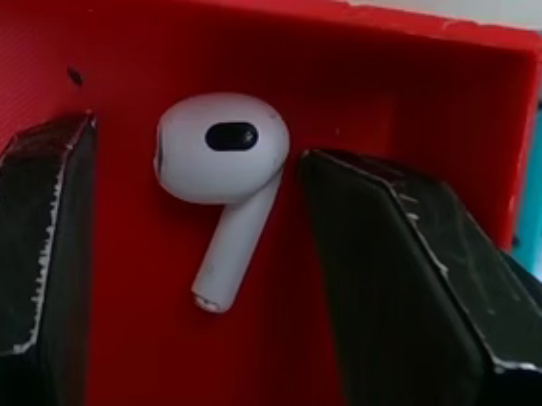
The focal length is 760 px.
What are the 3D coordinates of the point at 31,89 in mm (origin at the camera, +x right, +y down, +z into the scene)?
(-32, -15, 98)

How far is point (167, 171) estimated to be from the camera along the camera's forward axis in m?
0.099

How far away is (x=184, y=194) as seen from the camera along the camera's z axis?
101mm

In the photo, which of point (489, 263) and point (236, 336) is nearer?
point (489, 263)

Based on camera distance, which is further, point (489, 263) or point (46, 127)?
point (46, 127)

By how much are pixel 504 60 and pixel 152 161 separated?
0.047m

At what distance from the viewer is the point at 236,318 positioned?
0.366ft

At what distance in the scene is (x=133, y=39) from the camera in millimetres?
101

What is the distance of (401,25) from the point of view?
7.9cm

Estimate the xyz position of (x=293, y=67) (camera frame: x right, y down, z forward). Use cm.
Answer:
(0.3, -1.9, 10.7)

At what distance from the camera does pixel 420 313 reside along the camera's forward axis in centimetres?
7.4

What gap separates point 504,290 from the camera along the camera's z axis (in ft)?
0.240

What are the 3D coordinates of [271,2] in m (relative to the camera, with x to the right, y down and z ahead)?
(0.000, -0.020, 0.075)

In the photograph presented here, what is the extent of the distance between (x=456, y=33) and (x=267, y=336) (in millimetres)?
53

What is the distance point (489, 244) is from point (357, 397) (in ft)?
0.083

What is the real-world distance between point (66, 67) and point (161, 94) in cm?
1.4

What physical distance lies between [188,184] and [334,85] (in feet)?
0.087

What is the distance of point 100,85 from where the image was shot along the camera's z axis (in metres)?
0.101

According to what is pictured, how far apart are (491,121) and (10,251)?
5.5cm

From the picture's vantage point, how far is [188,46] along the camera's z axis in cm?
10.3
